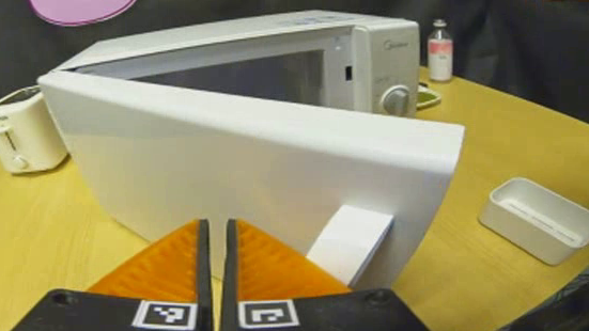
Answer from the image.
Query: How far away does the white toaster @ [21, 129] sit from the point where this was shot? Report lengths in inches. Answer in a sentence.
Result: Its depth is about 16.7 in.
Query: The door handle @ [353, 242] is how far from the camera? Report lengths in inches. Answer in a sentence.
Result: I'd estimate 5.3 in.
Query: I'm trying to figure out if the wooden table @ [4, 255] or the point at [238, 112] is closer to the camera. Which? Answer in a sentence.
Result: It's the point at [238, 112].
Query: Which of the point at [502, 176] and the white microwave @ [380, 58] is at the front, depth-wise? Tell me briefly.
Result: Should be the white microwave @ [380, 58].
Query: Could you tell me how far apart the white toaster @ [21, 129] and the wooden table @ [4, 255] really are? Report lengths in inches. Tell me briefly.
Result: Close to 9.9 in.
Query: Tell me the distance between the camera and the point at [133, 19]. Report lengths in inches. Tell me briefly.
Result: Roughly 22.5 in.
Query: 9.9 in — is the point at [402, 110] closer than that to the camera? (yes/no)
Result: No
